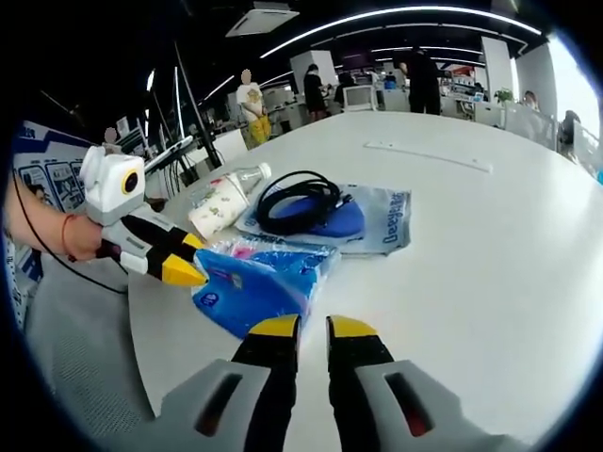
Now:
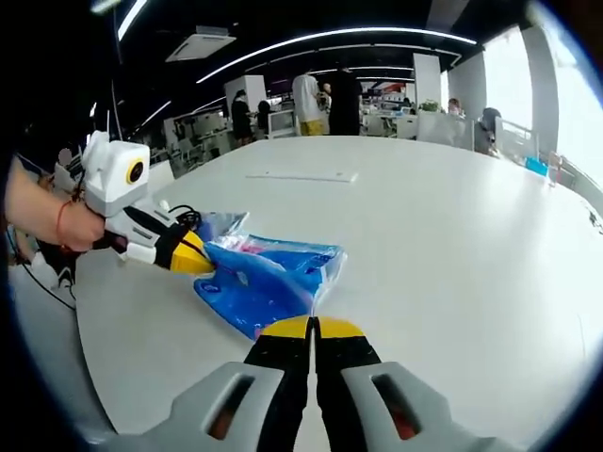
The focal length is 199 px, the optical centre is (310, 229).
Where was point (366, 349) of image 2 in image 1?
on the gripper
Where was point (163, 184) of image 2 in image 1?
[236, 153]
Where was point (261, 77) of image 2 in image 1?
[328, 53]
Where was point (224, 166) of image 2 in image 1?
[322, 134]
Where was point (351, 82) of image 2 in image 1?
[428, 61]
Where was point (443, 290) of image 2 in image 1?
out of view
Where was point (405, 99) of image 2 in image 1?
[476, 84]
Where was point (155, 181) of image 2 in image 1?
[226, 150]
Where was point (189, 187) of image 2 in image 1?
[286, 154]
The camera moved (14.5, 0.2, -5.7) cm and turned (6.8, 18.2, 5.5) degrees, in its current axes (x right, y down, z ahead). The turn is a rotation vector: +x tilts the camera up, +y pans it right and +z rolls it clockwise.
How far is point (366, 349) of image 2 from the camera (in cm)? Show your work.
In image 1: it moves with the camera, so can't triangulate
Estimated depth ≈ 6.9 cm
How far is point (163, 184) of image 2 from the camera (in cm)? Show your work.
In image 1: (236, 153)
Lens distortion: too large to triangulate
Estimated depth ≈ 162.2 cm
